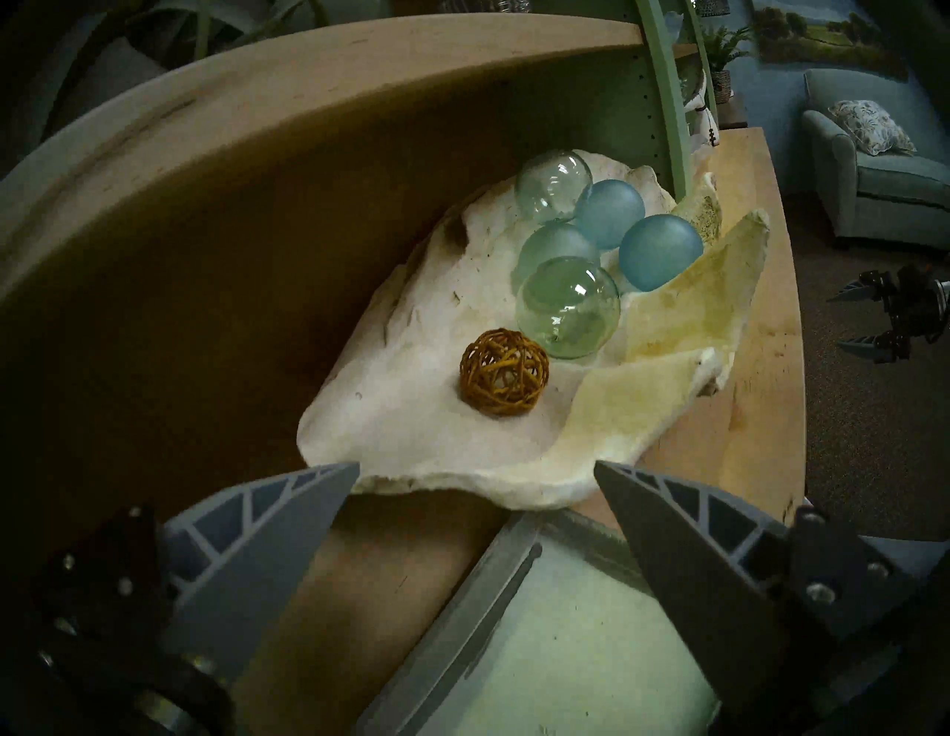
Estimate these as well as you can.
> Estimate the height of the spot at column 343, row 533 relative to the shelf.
about 0.0 in
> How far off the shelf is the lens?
about 12.0 in
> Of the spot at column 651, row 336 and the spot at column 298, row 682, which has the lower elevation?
the spot at column 298, row 682
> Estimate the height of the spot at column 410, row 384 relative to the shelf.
about 5.3 in
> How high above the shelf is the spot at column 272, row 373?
about 6.6 in
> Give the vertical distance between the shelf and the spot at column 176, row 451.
about 6.9 in
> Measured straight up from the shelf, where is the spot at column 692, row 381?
about 5.8 in
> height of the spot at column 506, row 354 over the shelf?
about 5.5 in
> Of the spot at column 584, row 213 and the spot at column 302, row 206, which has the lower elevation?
the spot at column 584, row 213
